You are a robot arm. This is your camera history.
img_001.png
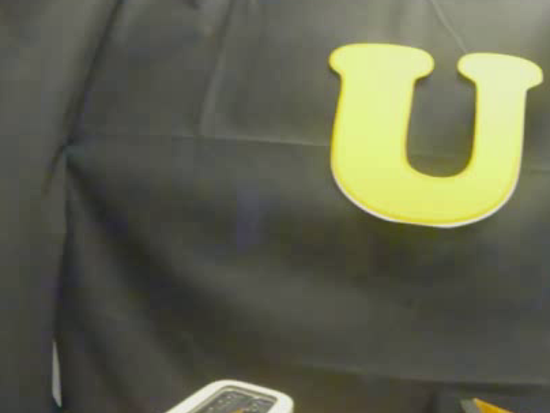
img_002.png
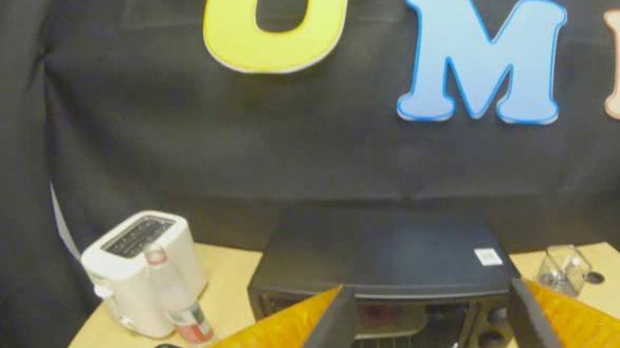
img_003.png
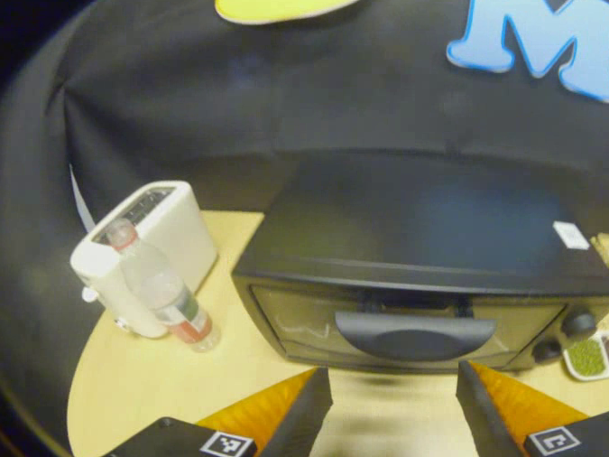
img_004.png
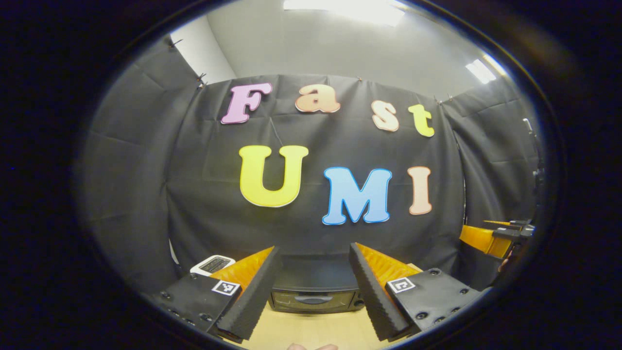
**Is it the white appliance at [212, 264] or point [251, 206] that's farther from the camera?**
Point [251, 206]

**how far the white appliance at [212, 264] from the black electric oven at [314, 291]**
~0.426 m

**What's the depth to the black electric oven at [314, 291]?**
~0.342 m

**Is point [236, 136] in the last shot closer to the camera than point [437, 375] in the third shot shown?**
No

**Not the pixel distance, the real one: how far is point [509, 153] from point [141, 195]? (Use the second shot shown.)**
~0.905 m

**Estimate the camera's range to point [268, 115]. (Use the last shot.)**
~0.790 m

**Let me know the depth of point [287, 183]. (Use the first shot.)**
~0.732 m

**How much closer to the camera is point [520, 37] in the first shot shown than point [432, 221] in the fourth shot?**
0.114 m

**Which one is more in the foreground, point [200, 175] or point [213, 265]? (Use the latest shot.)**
Point [213, 265]

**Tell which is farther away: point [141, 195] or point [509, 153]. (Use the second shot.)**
Point [141, 195]

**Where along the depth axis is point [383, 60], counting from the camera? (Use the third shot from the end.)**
~0.611 m

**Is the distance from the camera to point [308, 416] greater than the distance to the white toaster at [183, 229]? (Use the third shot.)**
No

